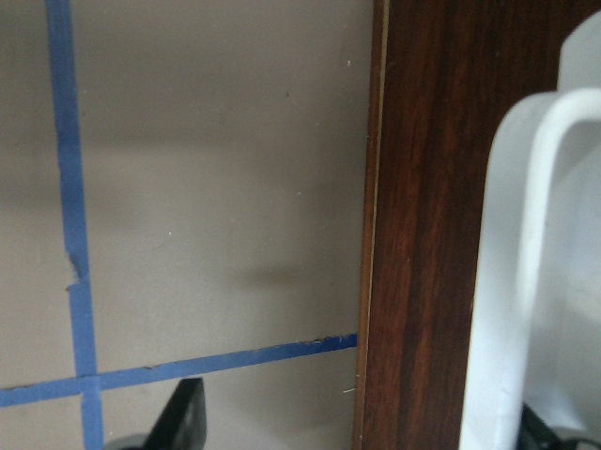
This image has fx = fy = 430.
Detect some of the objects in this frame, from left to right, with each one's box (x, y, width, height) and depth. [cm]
1. blue tape: [0, 379, 81, 29]; 22.1 cm
2. blue tape: [46, 0, 51, 376]; 19.6 cm
3. blue tape: [81, 376, 23, 74]; 22.9 cm
4. blue tape: [100, 334, 257, 56]; 23.5 cm
5. white plastic bin: [460, 13, 141, 437]; 15.1 cm

